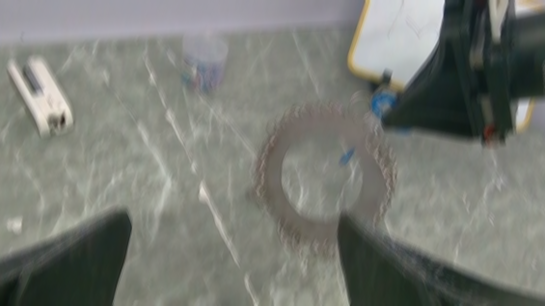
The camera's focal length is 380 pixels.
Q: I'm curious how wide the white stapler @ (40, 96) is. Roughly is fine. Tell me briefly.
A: Looks like 39 mm.
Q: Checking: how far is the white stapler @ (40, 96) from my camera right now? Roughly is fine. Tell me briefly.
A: Approximately 406 mm.
